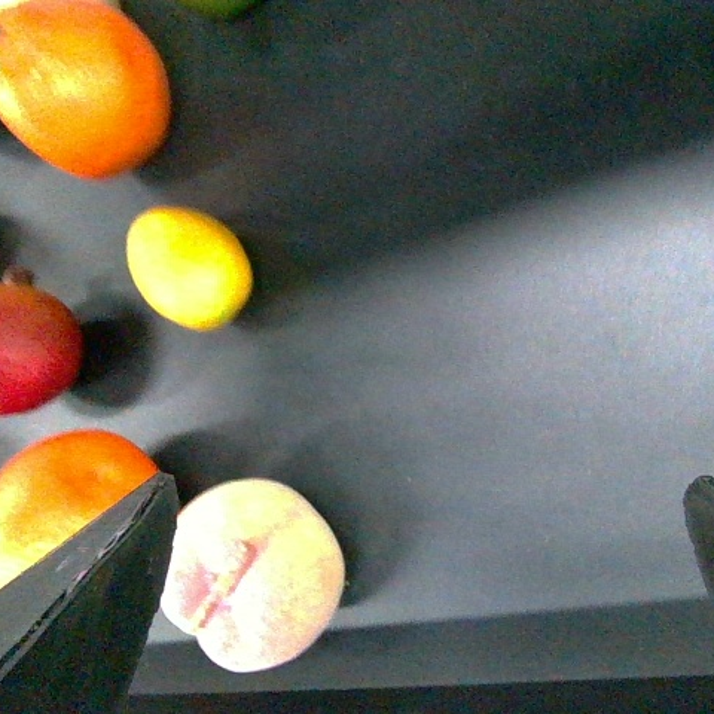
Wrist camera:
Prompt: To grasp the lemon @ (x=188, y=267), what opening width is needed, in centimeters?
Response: 7.3

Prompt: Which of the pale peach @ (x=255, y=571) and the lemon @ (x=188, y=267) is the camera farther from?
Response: lemon

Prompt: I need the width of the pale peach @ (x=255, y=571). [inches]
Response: 3.3

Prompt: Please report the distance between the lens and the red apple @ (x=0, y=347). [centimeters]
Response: 32.6

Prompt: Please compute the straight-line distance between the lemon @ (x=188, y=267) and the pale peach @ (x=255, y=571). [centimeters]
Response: 15.1

